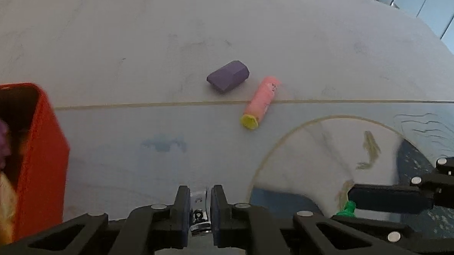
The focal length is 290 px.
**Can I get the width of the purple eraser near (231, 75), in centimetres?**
2.3 centimetres

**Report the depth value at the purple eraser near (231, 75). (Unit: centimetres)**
25.9 centimetres

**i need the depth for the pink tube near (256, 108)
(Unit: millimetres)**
239 millimetres

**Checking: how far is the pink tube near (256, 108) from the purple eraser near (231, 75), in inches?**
1.6 inches

